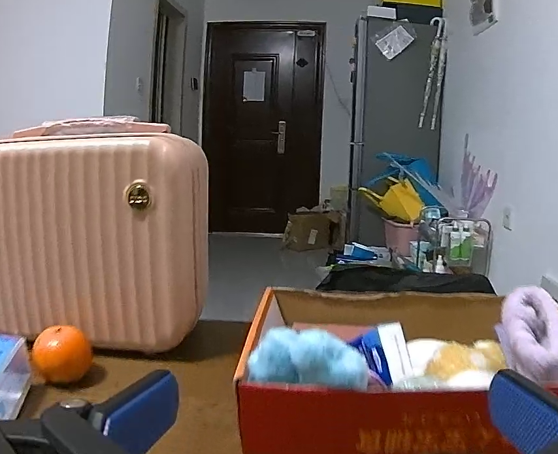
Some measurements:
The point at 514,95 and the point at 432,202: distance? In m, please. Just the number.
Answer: 0.85
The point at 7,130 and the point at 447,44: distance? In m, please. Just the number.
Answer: 2.75
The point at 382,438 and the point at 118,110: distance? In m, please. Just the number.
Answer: 2.86
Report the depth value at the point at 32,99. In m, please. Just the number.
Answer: 2.59
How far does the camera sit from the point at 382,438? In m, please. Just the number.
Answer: 0.33
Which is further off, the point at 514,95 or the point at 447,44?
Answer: point at 447,44
